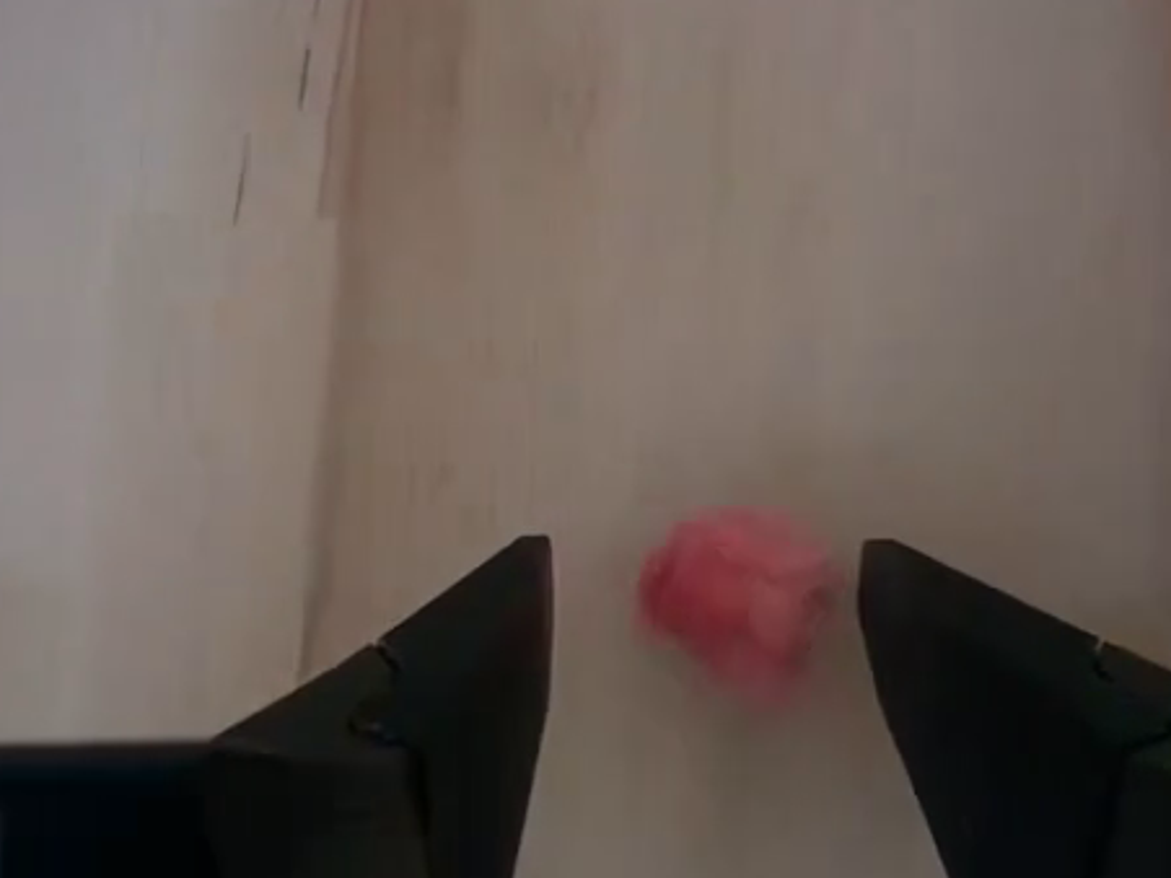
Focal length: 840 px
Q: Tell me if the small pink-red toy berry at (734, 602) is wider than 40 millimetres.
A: no
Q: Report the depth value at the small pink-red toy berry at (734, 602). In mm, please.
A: 122 millimetres
